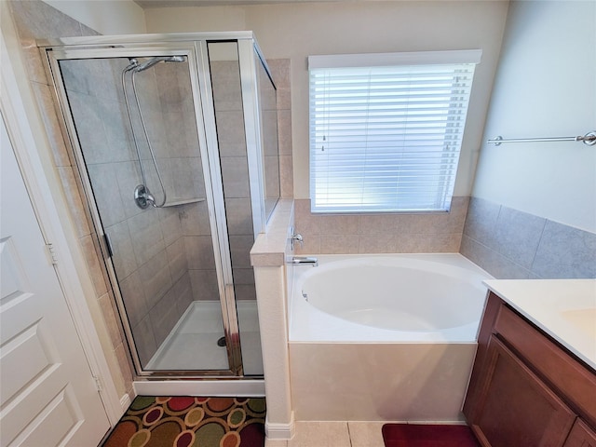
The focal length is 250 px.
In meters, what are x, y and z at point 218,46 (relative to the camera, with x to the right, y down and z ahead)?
(-0.32, -0.72, 1.01)

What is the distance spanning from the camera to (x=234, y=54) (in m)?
1.00

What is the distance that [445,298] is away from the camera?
1820 millimetres

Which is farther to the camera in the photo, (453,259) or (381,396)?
(453,259)

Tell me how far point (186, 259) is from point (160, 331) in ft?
1.68

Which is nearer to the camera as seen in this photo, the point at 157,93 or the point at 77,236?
the point at 77,236

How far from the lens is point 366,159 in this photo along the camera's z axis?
1892 millimetres

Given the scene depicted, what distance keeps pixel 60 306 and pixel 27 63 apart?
978 mm

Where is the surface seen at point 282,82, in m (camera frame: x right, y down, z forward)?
(-0.11, -0.98, 1.73)

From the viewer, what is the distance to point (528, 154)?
4.58ft

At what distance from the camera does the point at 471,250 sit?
1.91 m

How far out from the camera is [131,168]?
149 centimetres

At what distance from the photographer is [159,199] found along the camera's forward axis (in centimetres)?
170

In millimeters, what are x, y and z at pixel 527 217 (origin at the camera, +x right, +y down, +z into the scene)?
(1287, -34, 1398)

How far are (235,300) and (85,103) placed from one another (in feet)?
4.00

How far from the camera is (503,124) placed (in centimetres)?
159

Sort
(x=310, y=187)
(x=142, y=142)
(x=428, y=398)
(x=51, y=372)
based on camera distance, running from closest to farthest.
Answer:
1. (x=51, y=372)
2. (x=428, y=398)
3. (x=142, y=142)
4. (x=310, y=187)

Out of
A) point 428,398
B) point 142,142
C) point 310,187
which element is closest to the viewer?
point 428,398

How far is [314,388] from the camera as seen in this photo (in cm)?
127

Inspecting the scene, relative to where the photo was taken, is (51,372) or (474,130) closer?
(51,372)

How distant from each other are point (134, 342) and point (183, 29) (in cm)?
202

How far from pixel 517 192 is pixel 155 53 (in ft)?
6.57

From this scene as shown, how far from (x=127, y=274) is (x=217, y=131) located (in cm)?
99
